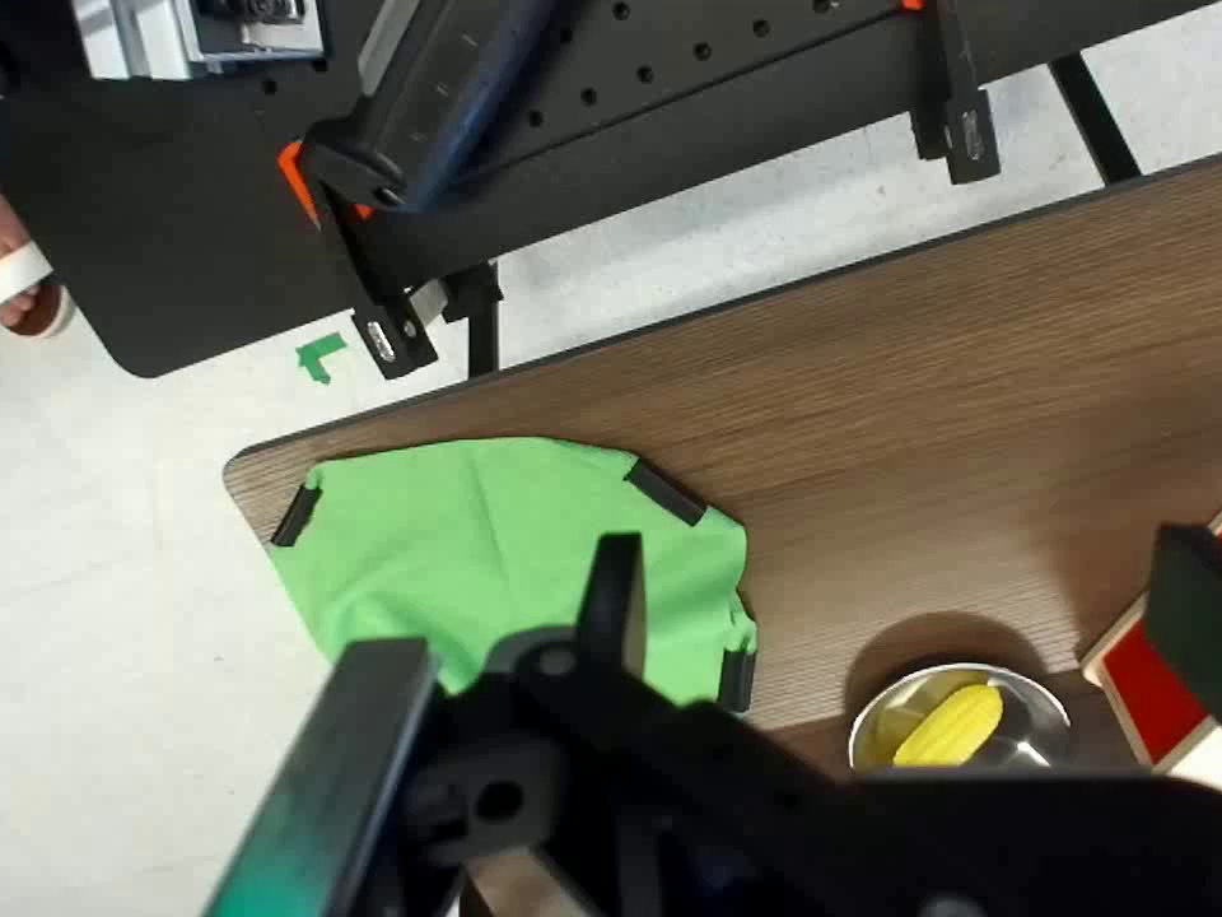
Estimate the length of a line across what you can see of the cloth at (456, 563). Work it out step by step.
Real span ≈ 28.6 cm
Edges: (271, 555), (740, 576)
Span in pixels = √((740 − 271)² + (576 − 555)²) = 469 px
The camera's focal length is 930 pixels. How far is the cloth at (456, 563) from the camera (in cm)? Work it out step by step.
Distance from the camera = focal length × real span / span in pixels = 930 × 28.6 / 469 = 56.7 cm
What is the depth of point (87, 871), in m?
1.751
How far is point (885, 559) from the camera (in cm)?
55.0
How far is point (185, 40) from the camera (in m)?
0.357
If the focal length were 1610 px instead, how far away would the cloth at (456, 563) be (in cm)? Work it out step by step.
Distance from the camera = focal length × real span / span in pixels = 1610 × 28.6 / 469 = 98.2 cm
